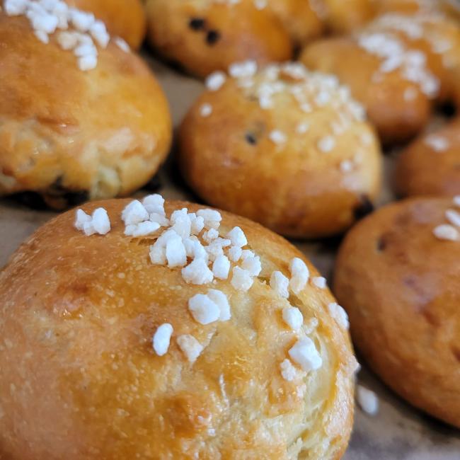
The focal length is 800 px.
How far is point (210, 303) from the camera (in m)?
0.237
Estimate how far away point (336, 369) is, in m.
0.253
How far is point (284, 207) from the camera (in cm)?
33.1
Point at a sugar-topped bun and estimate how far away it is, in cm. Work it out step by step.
Location: (281, 148)
Edge pixels: (189, 113), (378, 187)
Size in the image = √((378 − 189)² + (187 − 113)²) = 203 px
Actual size ≈ 8.5 cm
Distance from the camera = focal length × actual size / size in the image = 800 × 8.5 / 203 = 33.5 cm
